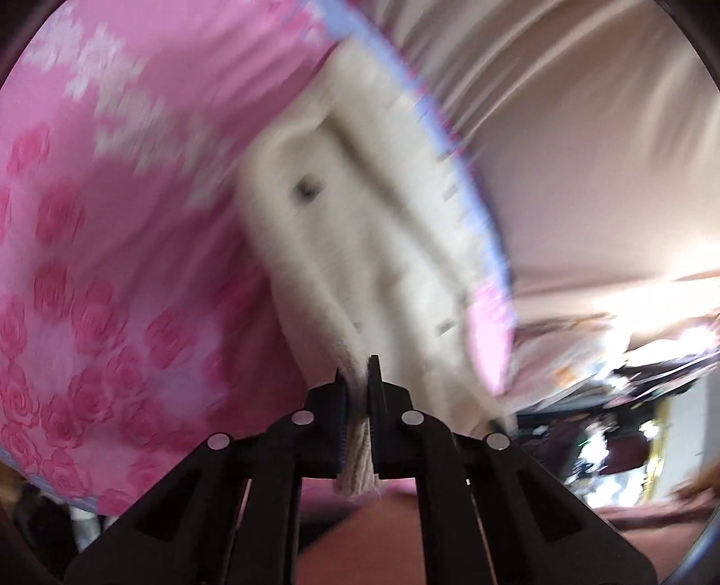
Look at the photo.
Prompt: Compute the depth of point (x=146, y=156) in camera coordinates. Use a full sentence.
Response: Looking through the camera, point (x=146, y=156) is about 12.7 cm away.

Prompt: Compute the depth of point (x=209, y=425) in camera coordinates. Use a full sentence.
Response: Looking through the camera, point (x=209, y=425) is about 15.5 cm away.

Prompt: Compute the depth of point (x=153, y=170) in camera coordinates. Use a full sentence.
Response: Looking through the camera, point (x=153, y=170) is about 13.2 cm away.

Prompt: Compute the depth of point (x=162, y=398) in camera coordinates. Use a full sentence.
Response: Looking through the camera, point (x=162, y=398) is about 13.4 cm away.

